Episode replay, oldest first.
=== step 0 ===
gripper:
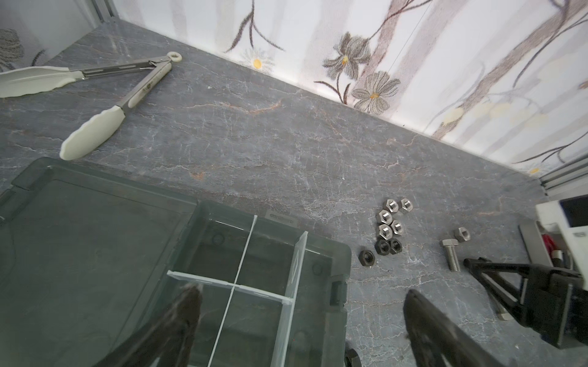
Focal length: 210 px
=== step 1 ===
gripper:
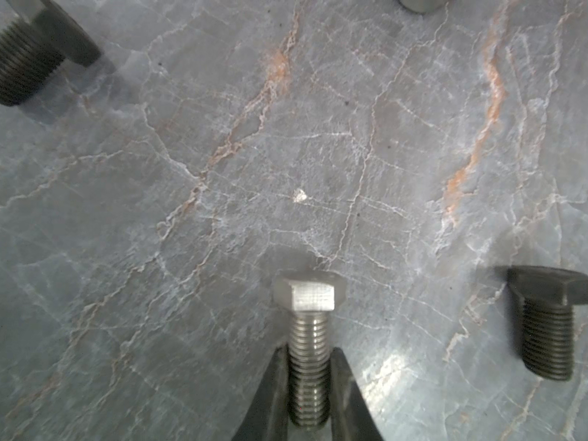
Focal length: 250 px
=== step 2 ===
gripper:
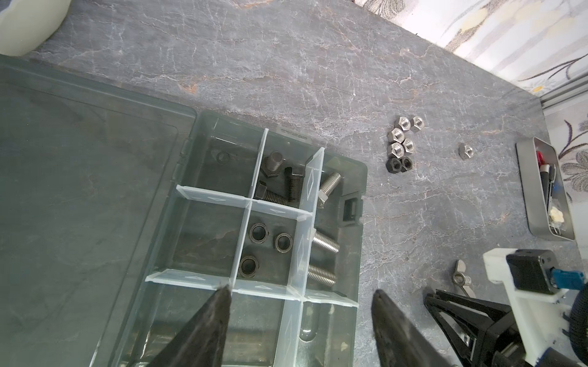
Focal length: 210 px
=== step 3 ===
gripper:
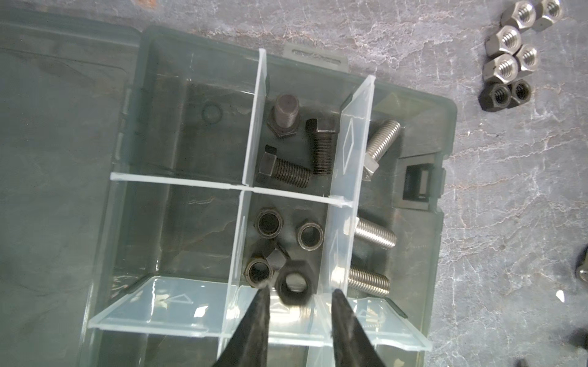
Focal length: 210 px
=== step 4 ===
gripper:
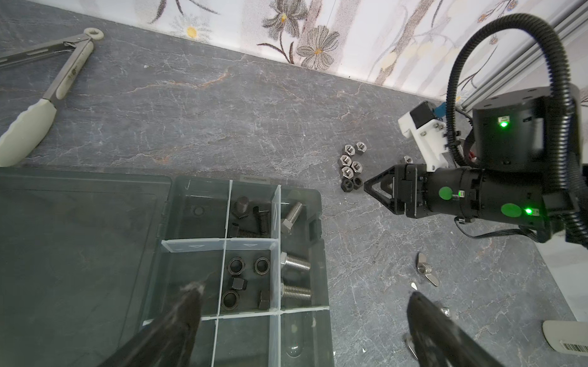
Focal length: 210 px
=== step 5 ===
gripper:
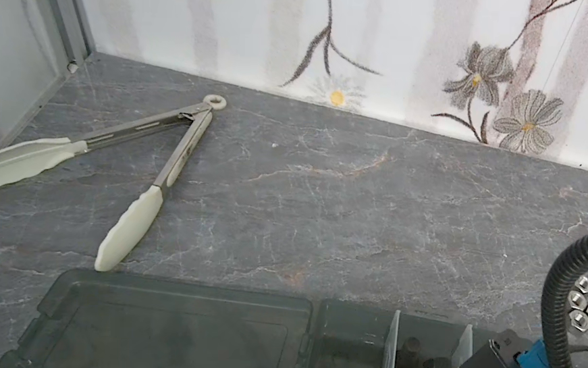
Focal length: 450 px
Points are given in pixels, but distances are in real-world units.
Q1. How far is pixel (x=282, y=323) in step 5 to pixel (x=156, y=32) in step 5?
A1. 42.1 cm

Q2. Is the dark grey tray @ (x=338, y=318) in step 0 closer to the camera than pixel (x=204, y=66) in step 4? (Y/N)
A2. Y

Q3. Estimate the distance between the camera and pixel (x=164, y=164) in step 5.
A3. 55.3 cm

